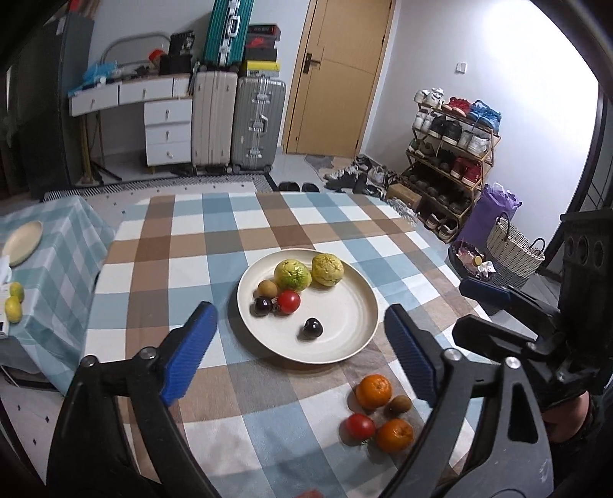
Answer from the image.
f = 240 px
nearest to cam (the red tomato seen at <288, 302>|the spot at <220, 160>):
the red tomato seen at <288, 302>
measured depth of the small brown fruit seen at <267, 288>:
0.320 meters
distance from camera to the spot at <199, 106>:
1.362 meters
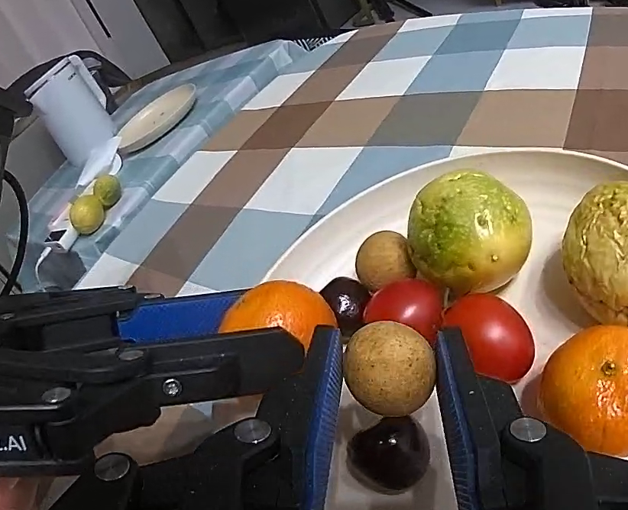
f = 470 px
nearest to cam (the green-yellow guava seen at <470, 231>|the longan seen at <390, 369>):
the longan
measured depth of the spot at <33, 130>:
1.116 meters
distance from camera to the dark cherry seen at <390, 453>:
0.135 meters
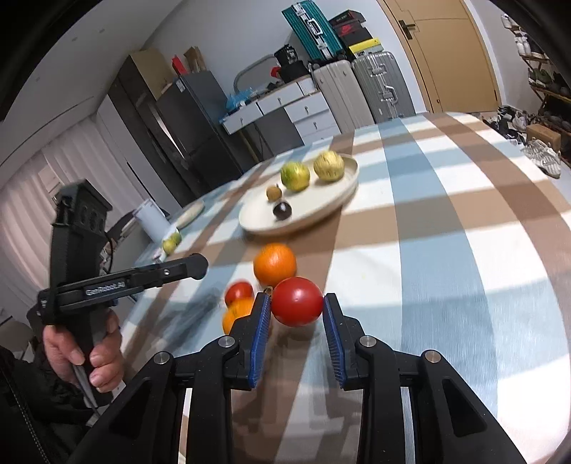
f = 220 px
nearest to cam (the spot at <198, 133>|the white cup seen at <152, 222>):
the white cup seen at <152, 222>
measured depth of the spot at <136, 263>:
1.031 meters
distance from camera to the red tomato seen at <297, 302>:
0.115 meters
